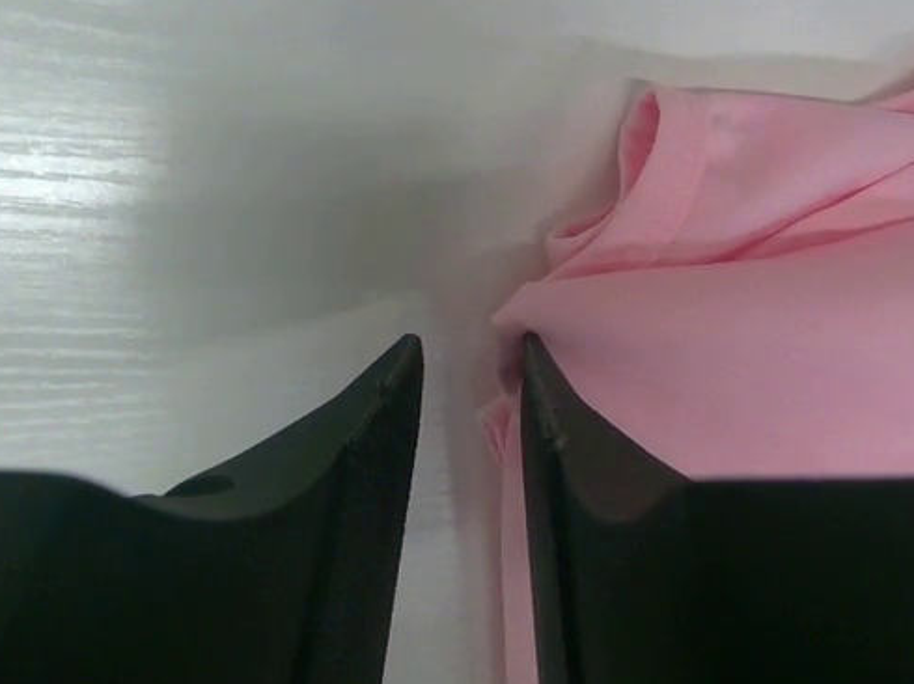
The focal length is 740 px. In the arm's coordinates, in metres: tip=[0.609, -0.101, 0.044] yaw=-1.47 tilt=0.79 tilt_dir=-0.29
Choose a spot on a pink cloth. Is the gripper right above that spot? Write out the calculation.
Pink cloth: at (817, 287)
Going straight down, the gripper lands at: (435, 322)
Error right in the picture: about 0.084 m
Error up in the picture: about 0.008 m
Picture right, in the arm's axes = (cos(yaw), sin(yaw)) = (cos(-1.47), sin(-1.47)) = (0.101, -0.995)
Picture up, in the arm's axes = (-sin(yaw), cos(yaw)) = (0.995, 0.101)
Move = error right * picture right + error up * picture up = 0.084 * (0.101, -0.995) + 0.008 * (0.995, 0.101) = (0.016, -0.083) m
Target = tip + move = (0.609, -0.101) + (0.016, -0.083) = (0.625, -0.184) m
Distance to move = sqrt(0.016^2 + (-0.083)^2) = 0.085 m
Lined up (within 0.02 m)? 0.085 >= 0.02, so no
